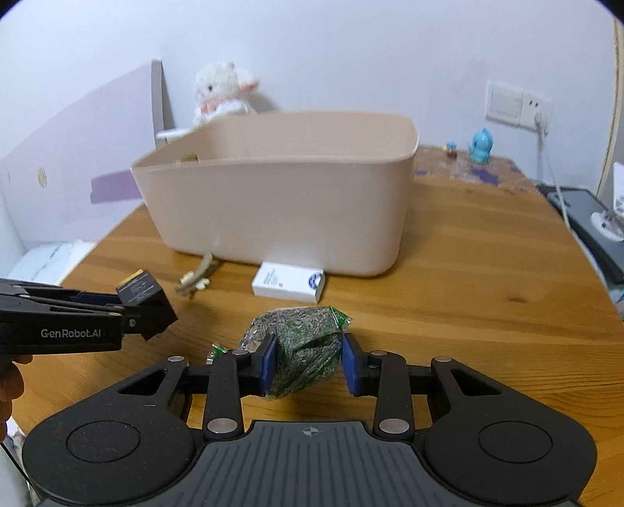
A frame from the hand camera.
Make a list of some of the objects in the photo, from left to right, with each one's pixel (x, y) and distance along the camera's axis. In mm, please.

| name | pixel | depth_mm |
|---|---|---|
| white plush toy | [220, 89] | 499 |
| small white box | [280, 281] | 258 |
| beige plastic bin | [330, 191] | 205 |
| blue toy figurine | [481, 146] | 480 |
| white light switch | [504, 101] | 452 |
| white wall socket | [510, 105] | 452 |

